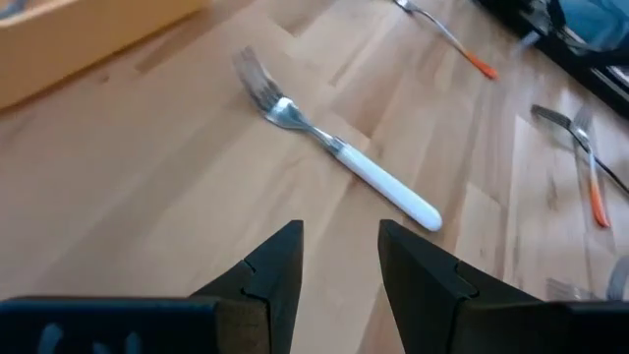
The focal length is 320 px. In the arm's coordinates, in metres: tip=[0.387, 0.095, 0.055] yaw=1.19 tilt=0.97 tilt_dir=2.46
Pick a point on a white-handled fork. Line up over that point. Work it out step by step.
White-handled fork: pixel (338, 156)
Going straight down, the gripper lands at: (285, 281)
Gap right in the image ≈ 0.029 m
Gap up in the image ≈ 0.081 m
Image right, in the arm's axes = (cos(yaw), sin(yaw)) = (cos(1.19), sin(1.19)) = (0.372, 0.928)
Image up, in the arm's axes = (-sin(yaw), cos(yaw)) = (-0.928, 0.372)
Move = gap right * image right + gap up * image up = 0.029 * (0.372, 0.928) + 0.081 * (-0.928, 0.372) = (-0.064, 0.057) m
Target = tip + move = (0.387, 0.095) + (-0.064, 0.057) = (0.323, 0.152) m
Distance to move = sqrt((-0.064)^2 + 0.057^2) = 0.086 m
Lined up already (within 0.02 m)? 0.086 >= 0.02, so no
